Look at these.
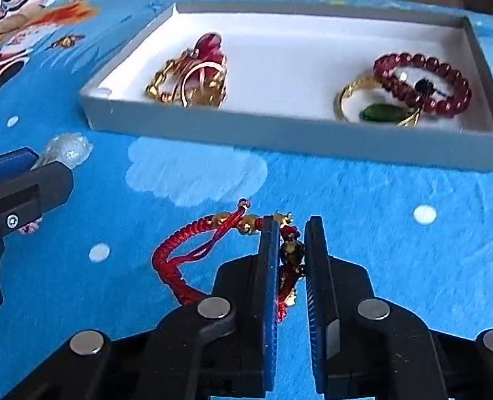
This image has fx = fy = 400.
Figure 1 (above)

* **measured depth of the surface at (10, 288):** 21 centimetres
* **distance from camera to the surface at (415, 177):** 23 centimetres
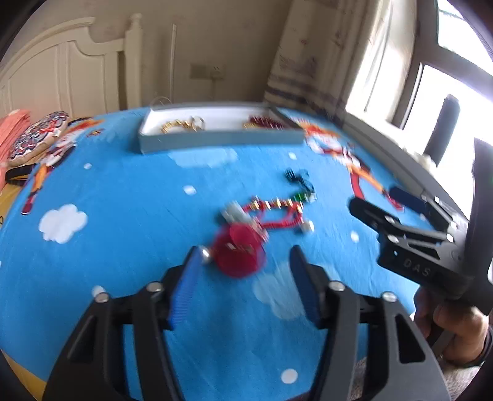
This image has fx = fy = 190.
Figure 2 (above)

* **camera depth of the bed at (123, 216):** 17 centimetres
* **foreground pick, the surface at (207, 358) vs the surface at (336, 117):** the surface at (207, 358)
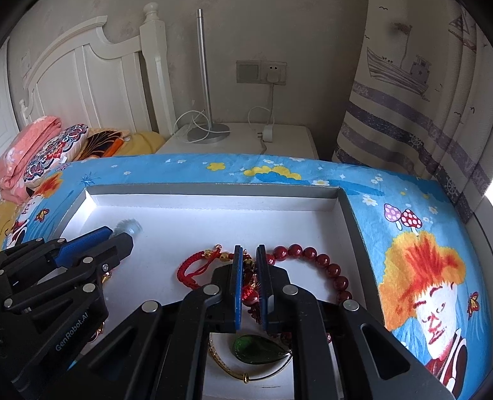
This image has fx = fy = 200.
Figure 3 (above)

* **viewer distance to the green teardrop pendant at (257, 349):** 9 centimetres
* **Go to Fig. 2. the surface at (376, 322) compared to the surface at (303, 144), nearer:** the surface at (376, 322)
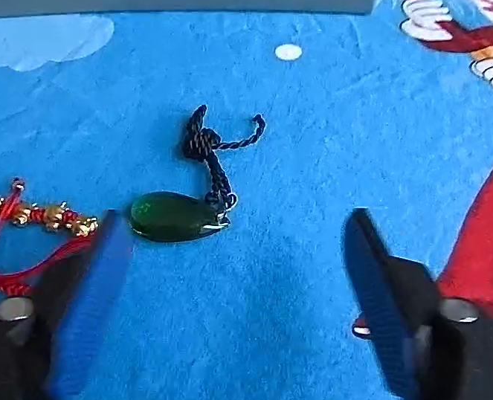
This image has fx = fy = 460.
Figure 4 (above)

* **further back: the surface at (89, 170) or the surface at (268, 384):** the surface at (89, 170)
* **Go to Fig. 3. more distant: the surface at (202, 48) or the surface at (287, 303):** the surface at (202, 48)
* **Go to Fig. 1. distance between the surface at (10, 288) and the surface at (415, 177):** 25 centimetres
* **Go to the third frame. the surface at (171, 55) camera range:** 55 centimetres
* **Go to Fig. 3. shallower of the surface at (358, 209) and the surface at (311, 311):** the surface at (311, 311)
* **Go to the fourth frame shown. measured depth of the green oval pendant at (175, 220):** 15 centimetres
